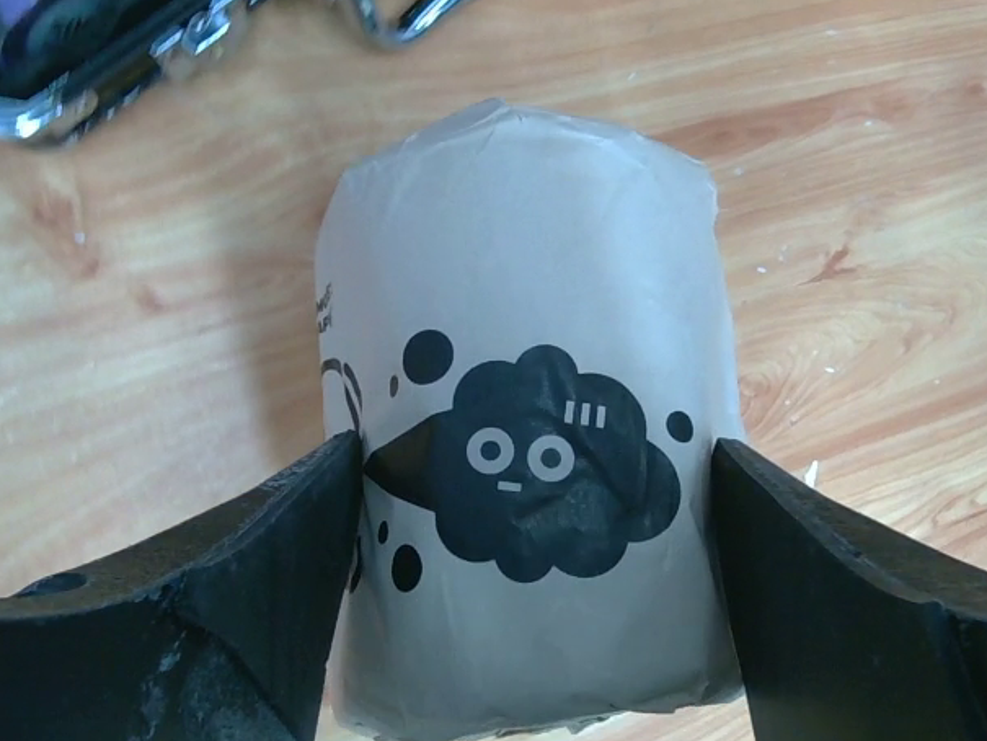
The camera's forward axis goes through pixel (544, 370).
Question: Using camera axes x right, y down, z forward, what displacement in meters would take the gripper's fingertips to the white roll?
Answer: (-0.002, -0.026, -0.024)

